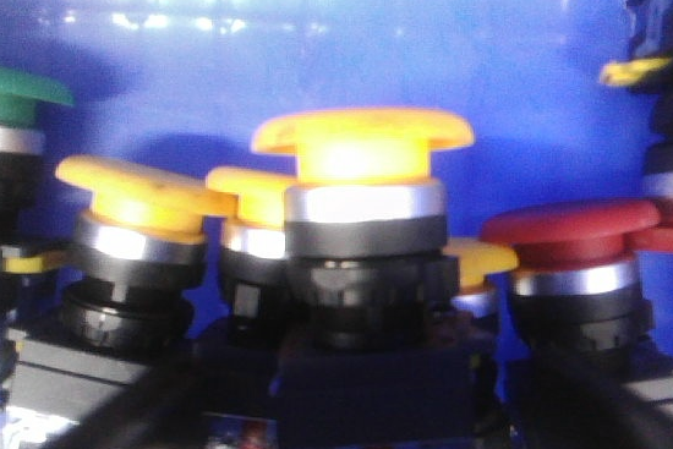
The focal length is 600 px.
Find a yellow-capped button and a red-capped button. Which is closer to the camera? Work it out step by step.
Yellow-capped button: at (368, 144), depth ~ 9.6 cm
Red-capped button: at (578, 231), depth ~ 12.2 cm
Depths: 9.6 < 12.2
Answer: yellow-capped button
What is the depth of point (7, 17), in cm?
15.5
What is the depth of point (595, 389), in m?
0.09
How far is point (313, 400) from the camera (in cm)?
9.9
